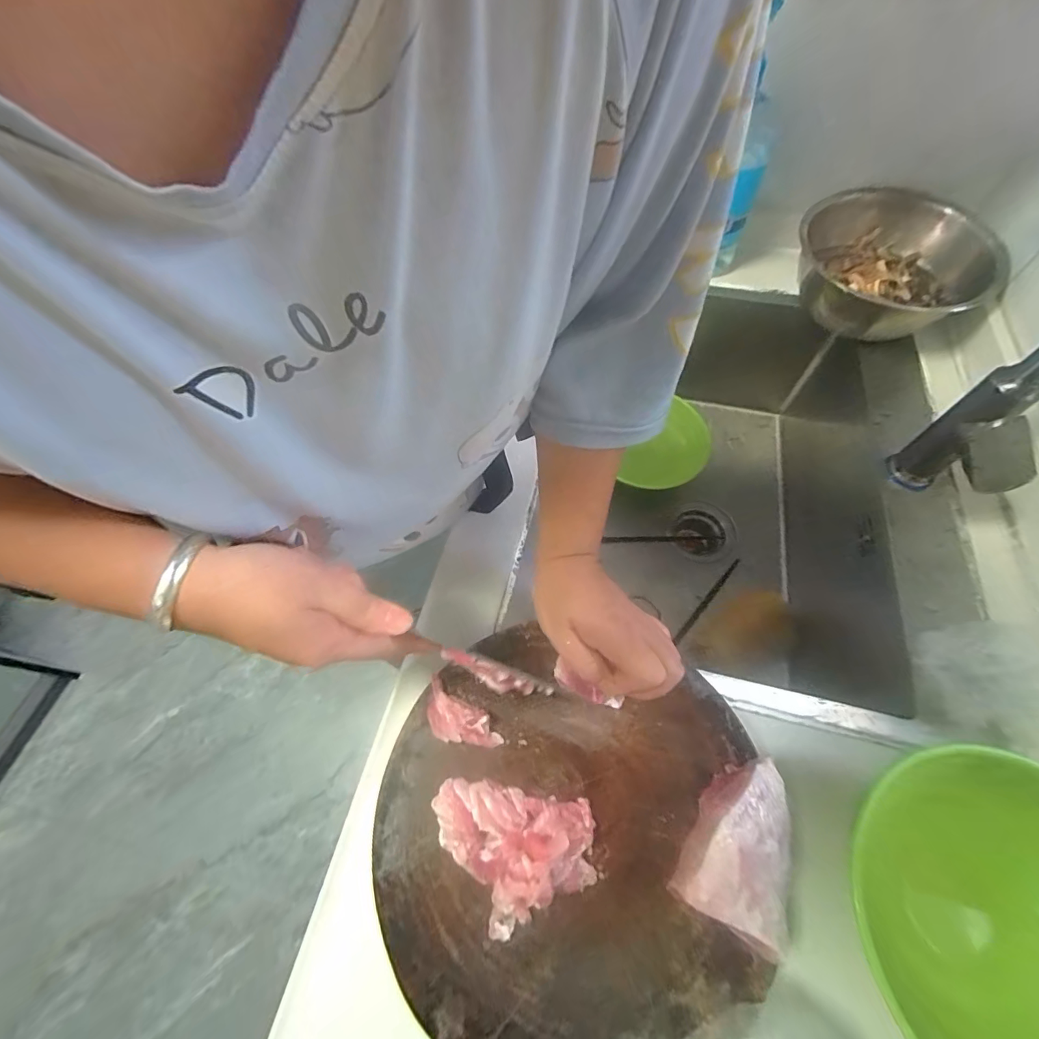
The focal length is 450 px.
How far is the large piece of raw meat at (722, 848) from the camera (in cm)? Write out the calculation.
Edges: (768, 759), (760, 956)
Real size: about 13.1 cm
Size in pixels = sqrt((768 - 760)^2 + (956 - 759)^2) = 197 px
Depth = focal length * real size / size in pixels = 450 * 13.1 / 197 = 29.9 cm
